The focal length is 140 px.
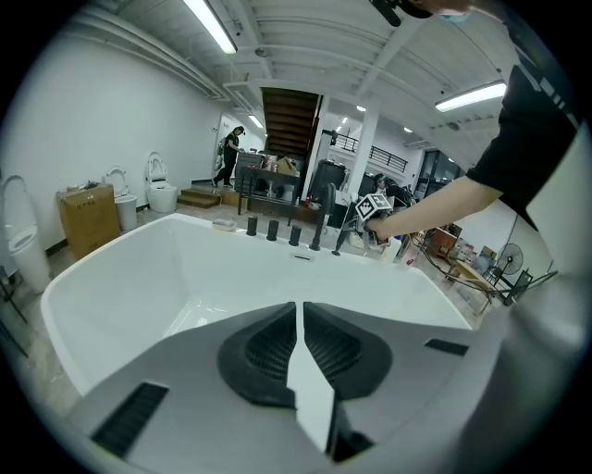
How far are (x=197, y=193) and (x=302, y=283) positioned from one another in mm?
3092

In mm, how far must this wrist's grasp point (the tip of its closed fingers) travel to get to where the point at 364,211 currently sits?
394

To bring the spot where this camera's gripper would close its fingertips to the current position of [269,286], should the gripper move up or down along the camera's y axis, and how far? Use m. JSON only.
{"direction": "down", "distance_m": 0.186}

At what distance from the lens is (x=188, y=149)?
2.29 m

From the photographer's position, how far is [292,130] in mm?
3201

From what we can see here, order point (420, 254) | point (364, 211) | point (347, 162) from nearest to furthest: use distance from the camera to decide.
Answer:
1. point (364, 211)
2. point (420, 254)
3. point (347, 162)

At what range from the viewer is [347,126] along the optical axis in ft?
20.98

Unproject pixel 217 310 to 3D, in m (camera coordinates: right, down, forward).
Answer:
(-0.442, 0.418, 0.670)

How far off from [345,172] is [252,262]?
281.5 cm

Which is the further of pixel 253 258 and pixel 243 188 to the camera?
pixel 243 188

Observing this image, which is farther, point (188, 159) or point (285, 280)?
point (188, 159)

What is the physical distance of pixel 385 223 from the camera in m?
0.38

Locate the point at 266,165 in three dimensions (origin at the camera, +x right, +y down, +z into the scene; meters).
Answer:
(-0.568, -1.380, 2.486)

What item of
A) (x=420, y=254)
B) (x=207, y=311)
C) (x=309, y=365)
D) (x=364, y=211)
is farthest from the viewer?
(x=420, y=254)

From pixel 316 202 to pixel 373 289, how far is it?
2484mm

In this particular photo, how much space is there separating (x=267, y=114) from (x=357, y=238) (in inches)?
144.54

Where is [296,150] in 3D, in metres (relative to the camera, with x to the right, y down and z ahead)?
(0.005, -2.689, 3.934)

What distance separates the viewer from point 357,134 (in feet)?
21.89

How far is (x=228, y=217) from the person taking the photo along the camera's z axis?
7.272 feet

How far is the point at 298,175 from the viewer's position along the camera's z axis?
3.05 metres

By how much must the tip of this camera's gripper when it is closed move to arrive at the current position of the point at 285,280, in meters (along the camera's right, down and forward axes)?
(-0.058, 0.148, 0.515)

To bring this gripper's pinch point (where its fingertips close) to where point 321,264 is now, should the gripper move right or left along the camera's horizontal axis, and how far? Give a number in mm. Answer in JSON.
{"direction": "right", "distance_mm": 103}

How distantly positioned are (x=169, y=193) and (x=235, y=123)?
351.7cm

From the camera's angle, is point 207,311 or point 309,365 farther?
point 207,311

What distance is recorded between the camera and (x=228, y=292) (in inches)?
25.67

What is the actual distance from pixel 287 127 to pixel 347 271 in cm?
403.0

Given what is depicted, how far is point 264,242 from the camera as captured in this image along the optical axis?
58.7 cm
